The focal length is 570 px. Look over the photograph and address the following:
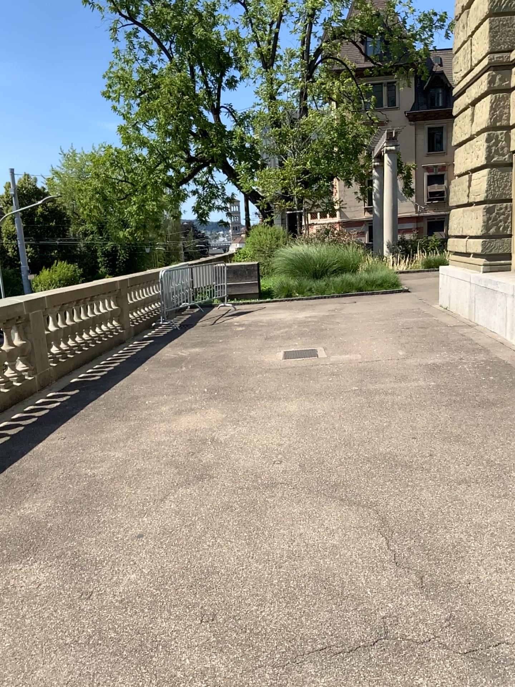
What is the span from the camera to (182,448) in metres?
4.34

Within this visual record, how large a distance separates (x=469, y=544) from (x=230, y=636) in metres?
1.22

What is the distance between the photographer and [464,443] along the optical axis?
391 cm

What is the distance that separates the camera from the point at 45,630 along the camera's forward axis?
238 cm

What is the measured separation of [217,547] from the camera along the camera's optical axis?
291 centimetres

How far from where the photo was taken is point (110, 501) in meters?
3.54

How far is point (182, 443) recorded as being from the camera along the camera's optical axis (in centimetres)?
445

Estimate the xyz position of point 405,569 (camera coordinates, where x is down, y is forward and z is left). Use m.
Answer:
(1.05, 2.58, -0.67)

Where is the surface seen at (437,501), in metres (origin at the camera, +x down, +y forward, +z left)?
(0.91, 3.14, -0.99)

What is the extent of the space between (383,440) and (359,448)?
0.72ft

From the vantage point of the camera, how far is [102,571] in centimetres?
280

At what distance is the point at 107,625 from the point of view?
2395 mm

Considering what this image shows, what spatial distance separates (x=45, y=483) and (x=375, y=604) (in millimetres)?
2485

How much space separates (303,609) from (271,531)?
0.67 metres

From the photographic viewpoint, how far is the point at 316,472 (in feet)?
12.1

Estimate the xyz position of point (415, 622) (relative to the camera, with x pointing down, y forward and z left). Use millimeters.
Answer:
(1115, 2230, -620)
